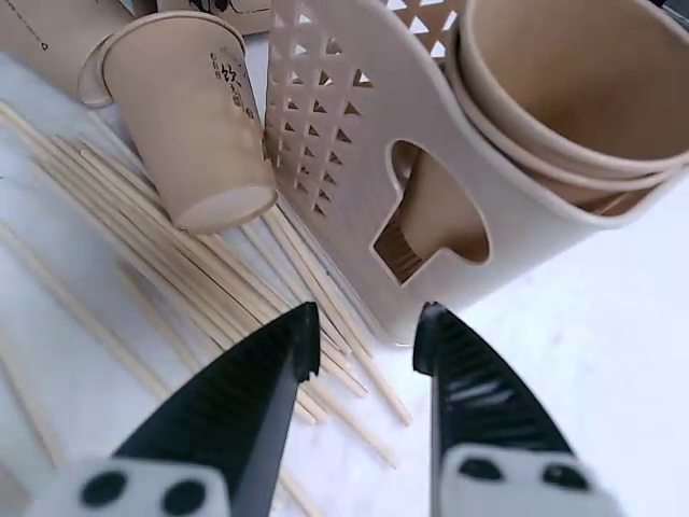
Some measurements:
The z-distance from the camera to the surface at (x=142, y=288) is 24.2 centimetres.
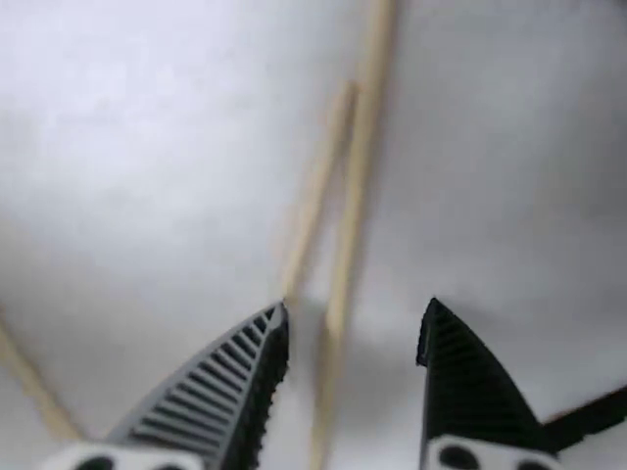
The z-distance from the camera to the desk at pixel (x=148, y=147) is 11.1 centimetres.
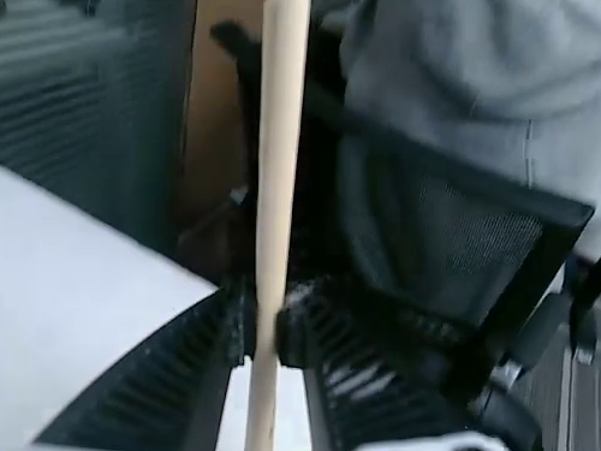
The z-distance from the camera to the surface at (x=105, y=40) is 95.0 centimetres.
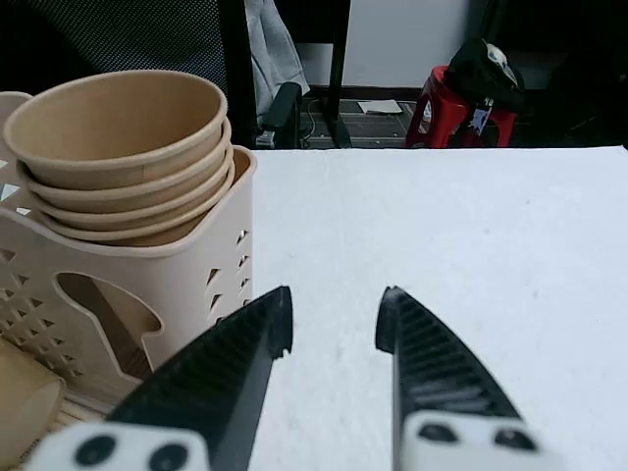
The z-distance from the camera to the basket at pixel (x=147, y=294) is 16.0 centimetres.
